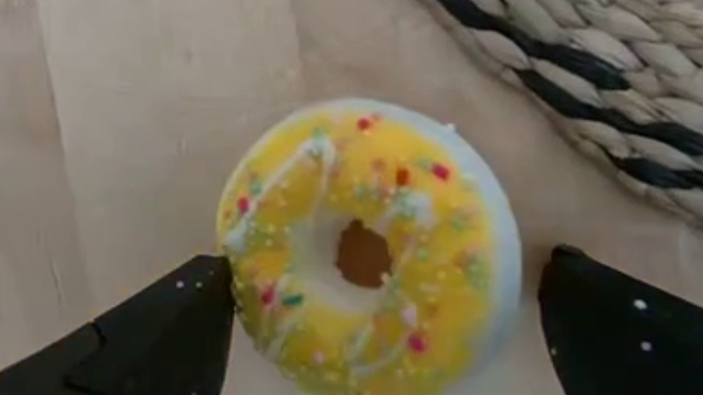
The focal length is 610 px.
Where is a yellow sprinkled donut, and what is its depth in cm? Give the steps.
Location: (364, 255)
Endpoints: (258, 142), (478, 362)
Span in the image = sqrt((478 - 258)^2 + (362 - 142)^2) = 311 px
True span: about 4.6 cm
Distance from the camera = focal length * true span / span in the image = 610 * 4.6 / 311 = 9.0 cm
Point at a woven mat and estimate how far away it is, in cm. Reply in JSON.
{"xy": [702, 51], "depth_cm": 9.5}
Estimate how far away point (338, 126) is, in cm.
9.0
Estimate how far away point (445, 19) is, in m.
0.101
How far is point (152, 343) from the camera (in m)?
0.068
